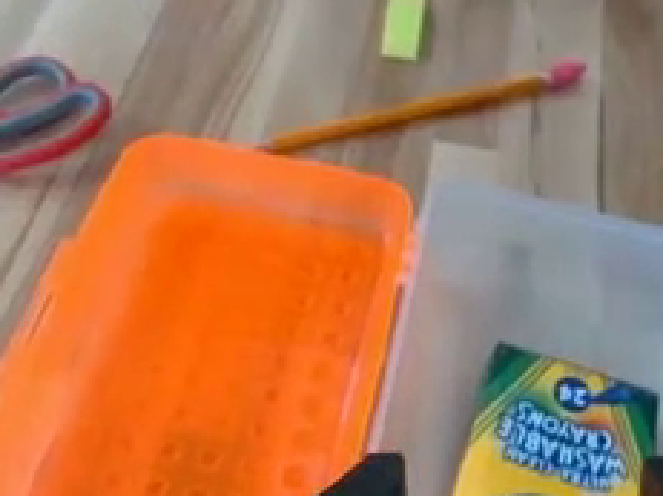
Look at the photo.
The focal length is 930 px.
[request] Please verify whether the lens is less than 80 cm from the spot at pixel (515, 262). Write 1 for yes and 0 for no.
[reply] 1
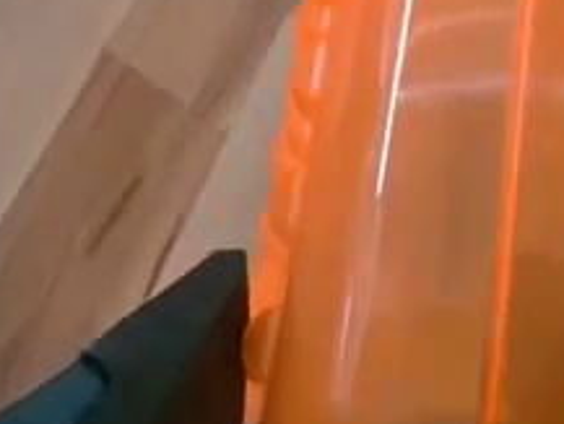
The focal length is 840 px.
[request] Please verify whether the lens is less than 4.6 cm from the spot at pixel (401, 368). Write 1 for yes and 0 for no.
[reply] 0
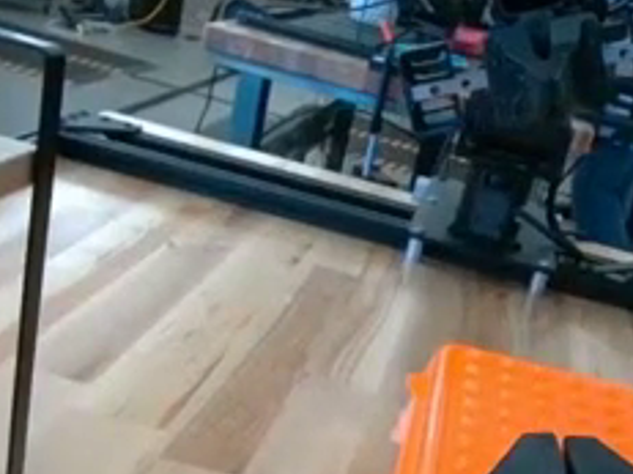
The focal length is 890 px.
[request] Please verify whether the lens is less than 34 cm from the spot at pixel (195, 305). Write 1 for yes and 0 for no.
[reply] 0
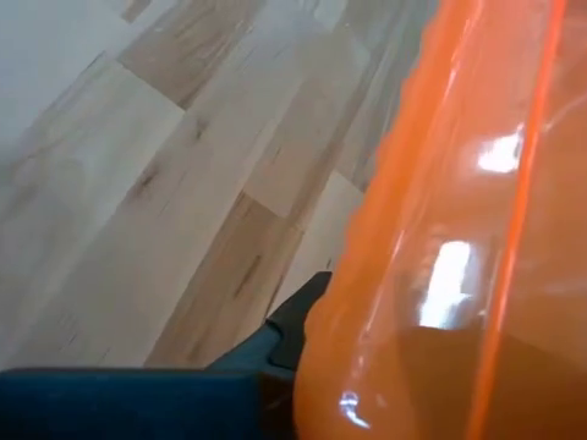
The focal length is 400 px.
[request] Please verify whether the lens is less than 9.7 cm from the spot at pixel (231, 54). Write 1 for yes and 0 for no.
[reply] 0
